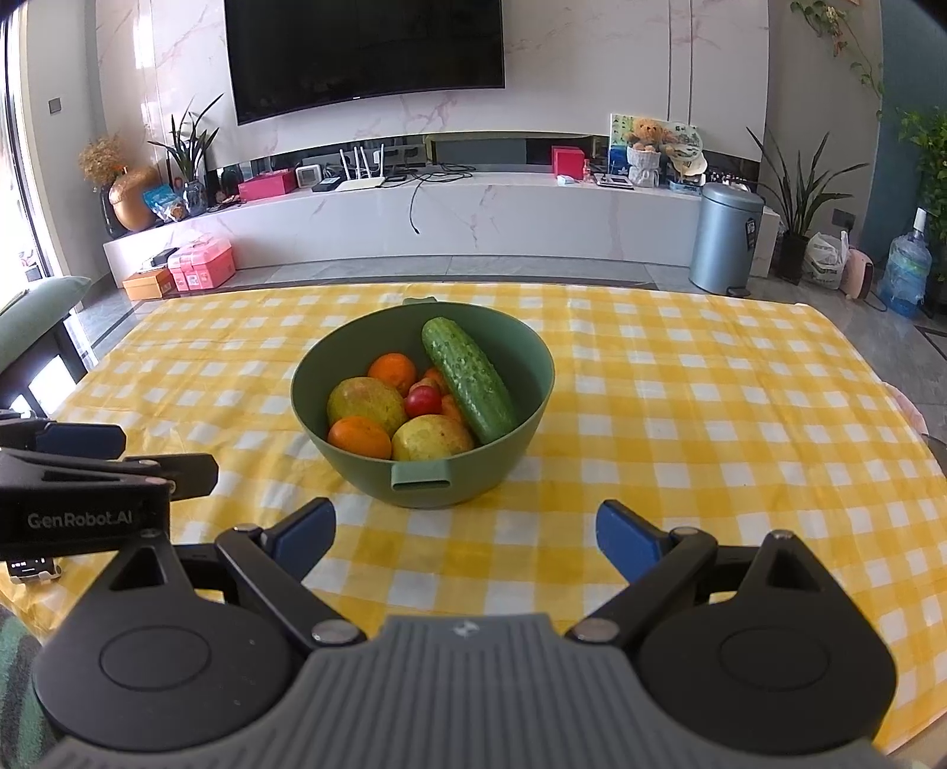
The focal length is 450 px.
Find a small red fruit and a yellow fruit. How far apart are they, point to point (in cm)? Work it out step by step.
Small red fruit: pixel (422, 398), depth ≈ 33.7 cm
Yellow fruit: pixel (360, 396), depth ≈ 32.8 cm
Difference in the image plane ≈ 4.6 cm
Depth difference = 33.7 - 32.8 = 0.9 cm
Straight-line distance = √(difference in the image plane² + depth difference²) = √(4.6² + 0.9²) = 4.7 cm
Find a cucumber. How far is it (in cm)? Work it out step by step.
Location: (481, 396)
Edge pixels: (449, 387), (491, 363)
Size in the image = √((491 - 449)² + (387 - 363)²) = 48 px
Actual size ≈ 3.6 cm
Distance from the camera = focal length × actual size / size in the image = 450 × 3.6 / 48 = 33.8 cm
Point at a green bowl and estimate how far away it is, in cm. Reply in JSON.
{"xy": [514, 348], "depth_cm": 37.3}
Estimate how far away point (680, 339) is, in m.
0.485
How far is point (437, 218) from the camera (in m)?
1.656
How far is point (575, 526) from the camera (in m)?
0.302
